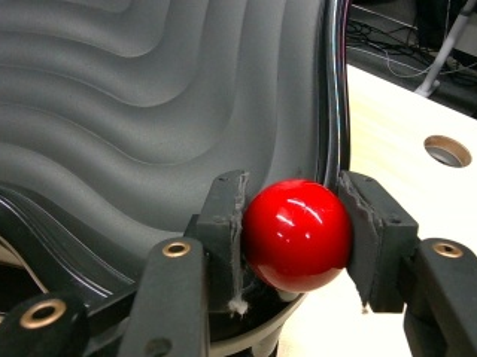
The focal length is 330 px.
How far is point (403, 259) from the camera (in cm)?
7.4
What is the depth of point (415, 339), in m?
0.07
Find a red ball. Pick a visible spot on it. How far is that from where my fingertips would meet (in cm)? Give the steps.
Where the fingertips would meet: pixel (289, 197), depth ≈ 11.2 cm
Red ball: pixel (295, 235), depth ≈ 8.5 cm
Forward = object depth - fingertip depth = 8.5 - 11.2 = -2.7 cm
Right of the fingertips ≈ 0.0 cm
Down from the fingertips ≈ 0.9 cm
Distance = √(forward² + right² + down²) = √((-2.7)² + 0.0² + 0.9²) = 2.8 cm
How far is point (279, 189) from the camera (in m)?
0.09
